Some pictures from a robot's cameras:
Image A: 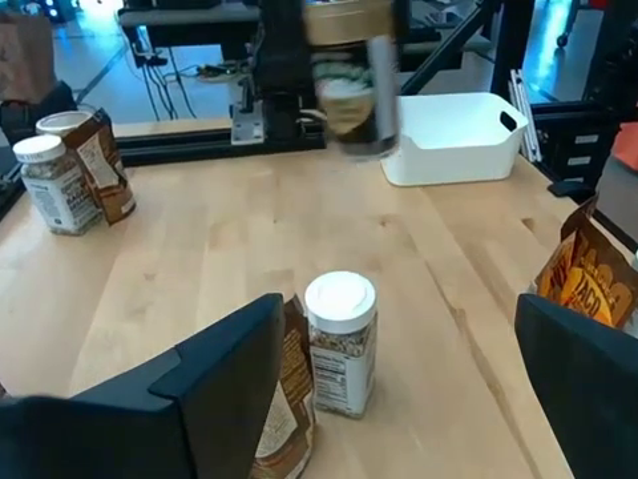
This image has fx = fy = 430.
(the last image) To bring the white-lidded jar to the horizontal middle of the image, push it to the right.
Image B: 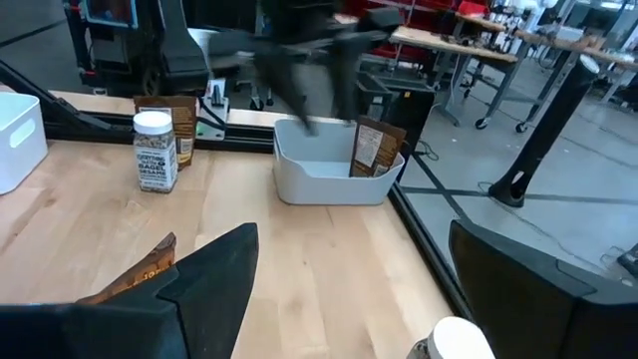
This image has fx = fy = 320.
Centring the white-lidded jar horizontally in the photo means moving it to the right.
